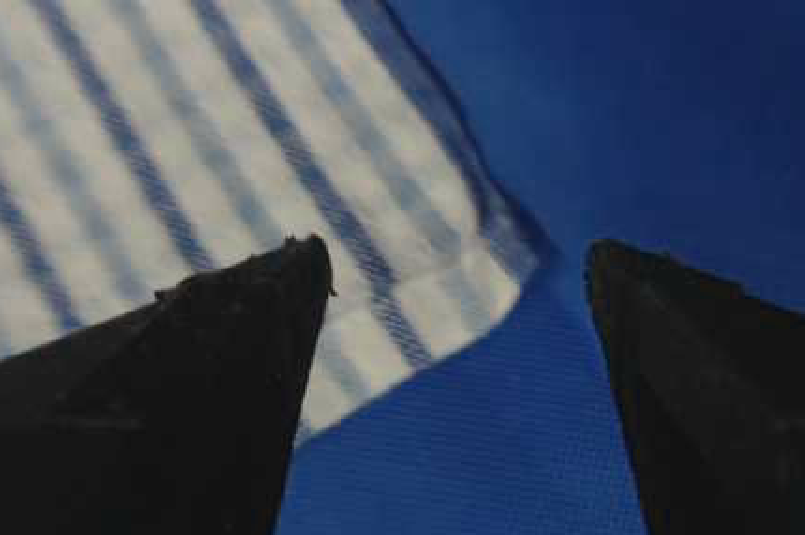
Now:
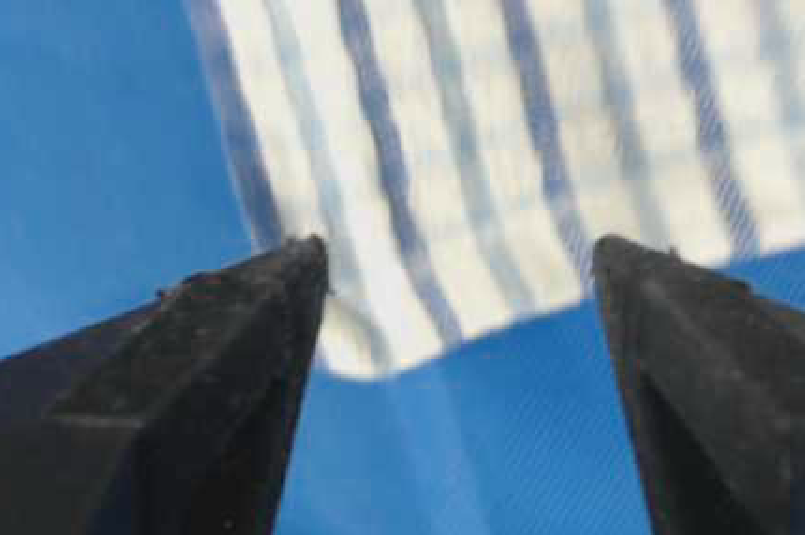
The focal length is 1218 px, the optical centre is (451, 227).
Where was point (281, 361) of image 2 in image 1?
on the gripper
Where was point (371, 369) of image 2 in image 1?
out of view
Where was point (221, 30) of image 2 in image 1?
out of view
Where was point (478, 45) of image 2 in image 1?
out of view
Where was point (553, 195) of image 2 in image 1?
out of view
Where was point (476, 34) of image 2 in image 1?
out of view
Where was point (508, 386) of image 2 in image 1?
out of view
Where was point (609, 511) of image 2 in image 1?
out of view
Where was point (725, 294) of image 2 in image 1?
on the gripper
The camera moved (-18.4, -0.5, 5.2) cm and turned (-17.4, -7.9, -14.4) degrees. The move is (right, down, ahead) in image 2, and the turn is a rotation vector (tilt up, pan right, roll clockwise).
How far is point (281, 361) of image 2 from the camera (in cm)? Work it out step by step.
Match in image 1: it moves with the camera, so can't triangulate
Estimated depth ≈ 13.6 cm
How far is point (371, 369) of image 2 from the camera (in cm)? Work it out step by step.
Match in image 1: out of view, so can't triangulate
Estimated depth ≈ 21.6 cm
